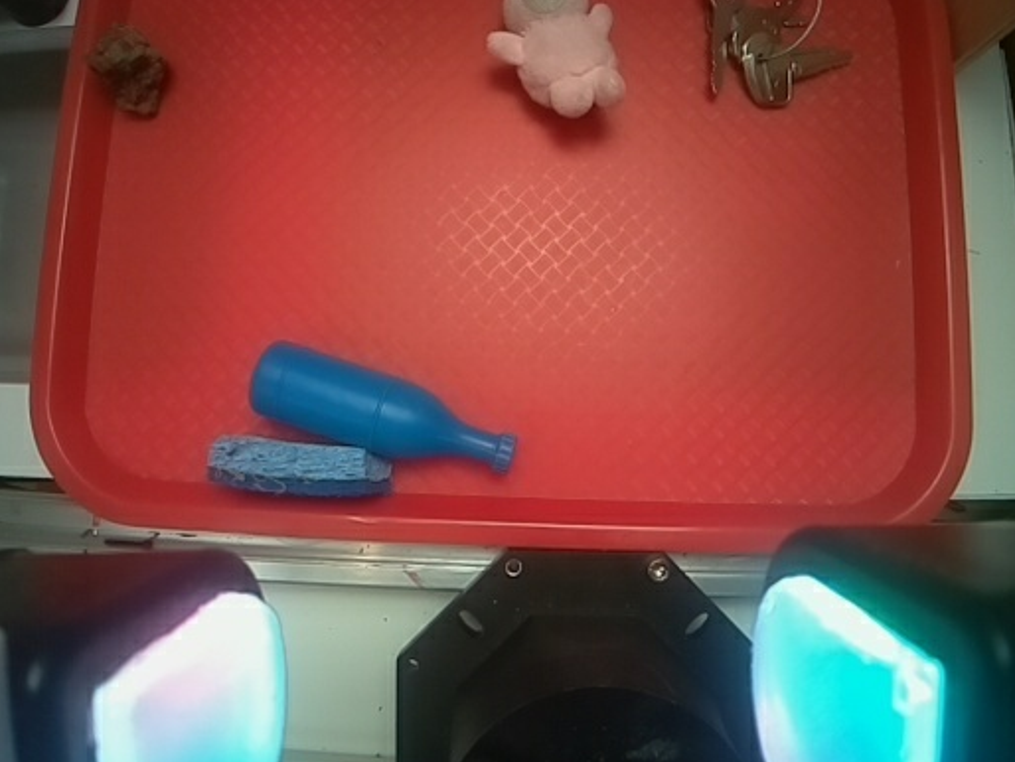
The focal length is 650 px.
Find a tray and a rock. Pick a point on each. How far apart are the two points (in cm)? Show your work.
Tray: pixel (725, 299), depth ≈ 30.7 cm
Rock: pixel (131, 70), depth ≈ 29.1 cm
Gap across the image ≈ 29.7 cm
Depth gap = 30.7 - 29.1 = 1.6 cm
Straight-line distance = sqrt(gap across the image^2 + depth gap^2) = sqrt(29.7^2 + 1.6^2) = 29.7 cm
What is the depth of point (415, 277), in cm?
30.8
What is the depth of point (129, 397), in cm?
30.4
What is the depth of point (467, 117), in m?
0.315
